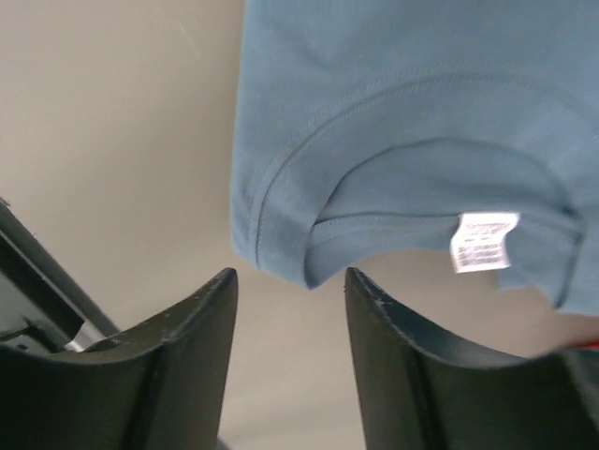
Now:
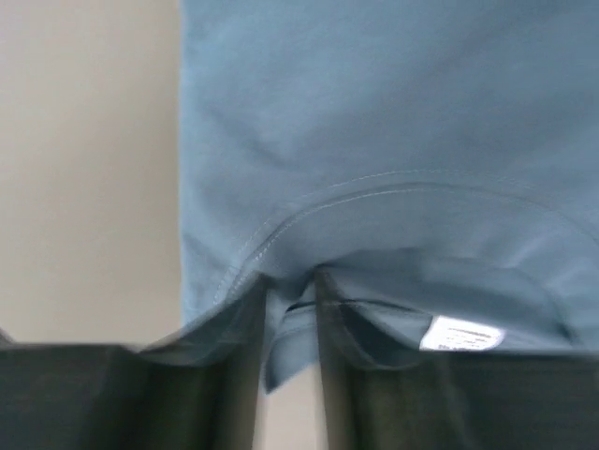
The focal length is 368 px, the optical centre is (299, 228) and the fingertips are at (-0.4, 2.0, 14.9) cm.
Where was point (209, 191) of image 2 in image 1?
[264, 96]
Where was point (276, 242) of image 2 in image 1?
[313, 145]
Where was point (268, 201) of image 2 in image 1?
[313, 104]
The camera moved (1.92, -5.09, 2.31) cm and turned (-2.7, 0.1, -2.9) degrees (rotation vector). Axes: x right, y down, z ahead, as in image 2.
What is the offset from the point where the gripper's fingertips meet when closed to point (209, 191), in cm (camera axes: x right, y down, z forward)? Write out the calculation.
In image 1: (264, 96)
Lens distortion: small
With the camera's turn undone = (264, 96) rotated by (2.7, -0.1, 2.9) degrees = (270, 74)
Shift in y = 74 − 191 = -117 px
Pixels from centre = 74 − 228 = -154 px
Depth = (focal length × move down − pixels from centre × move ahead) ÷ shift = (368 × (-5.09) − (-154) × 2.31) ÷ (-117) = (-1873.12 − (-355.74)) ÷ (-117) = -1517.38 ÷ (-117) = 13.0 cm
Right of the camera = (x − centre x) × depth ÷ focal length = (209 − 299) × 13.0 ÷ 368 = -3.2 cm
Down from the camera = (y − centre y) × depth ÷ focal length = (191 − 228) × 13.0 ÷ 368 = -1.3 cm
From the fingertips = (right, down, depth) − fingertips = (-3.2, -1.3, 13.0) − (-0.4, 2.0, 14.9) = (-2.8, -3.3, -1.9) cm
If I closed now, would that point be between the fingertips? no
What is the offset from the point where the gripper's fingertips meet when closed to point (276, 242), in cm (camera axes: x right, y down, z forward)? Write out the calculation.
In image 1: (313, 145)
Lens distortion: small
With the camera's turn undone = (313, 145) rotated by (2.7, -0.1, 2.9) degrees = (317, 127)
Shift in y = 127 − 242 = -115 px
Pixels from centre = 127 − 228 = -101 px
Depth = (focal length × move down − pixels from centre × move ahead) ÷ shift = (368 × (-5.09) − (-101) × 2.31) ÷ (-115) = (-1873.12 − (-233.31)) ÷ (-115) = -1639.81 ÷ (-115) = 14.3 cm
Right of the camera = (x − centre x) × depth ÷ focal length = (276 − 299) × 14.3 ÷ 368 = -0.9 cm
Down from the camera = (y − centre y) × depth ÷ focal length = (242 − 228) × 14.3 ÷ 368 = 0.5 cm
From the fingertips = (right, down, depth) − fingertips = (-0.9, 0.5, 14.3) − (-0.4, 2.0, 14.9) = (-0.5, -1.5, -0.6) cm
If I closed now, would that point be between the fingertips? maybe
